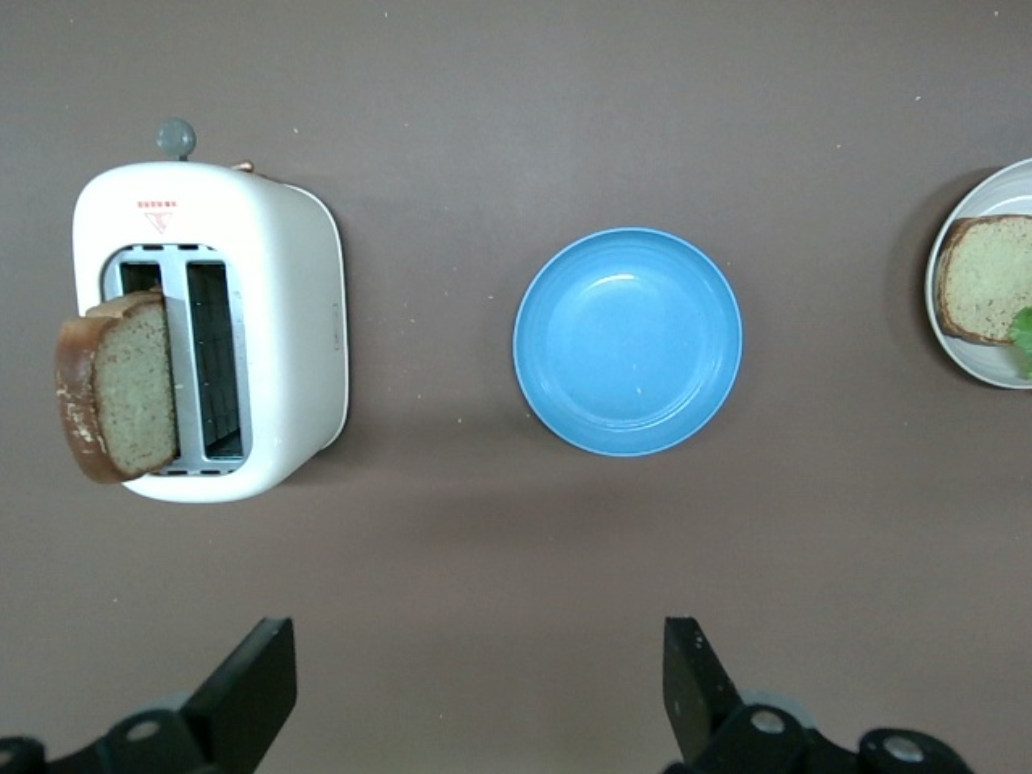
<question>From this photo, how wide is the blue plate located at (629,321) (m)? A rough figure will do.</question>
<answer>0.20</answer>
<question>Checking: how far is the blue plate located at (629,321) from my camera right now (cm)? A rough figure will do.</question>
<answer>55</answer>
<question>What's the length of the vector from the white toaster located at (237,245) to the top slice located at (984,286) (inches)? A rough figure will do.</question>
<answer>23</answer>
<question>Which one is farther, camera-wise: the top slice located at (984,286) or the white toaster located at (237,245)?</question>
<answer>top slice</answer>
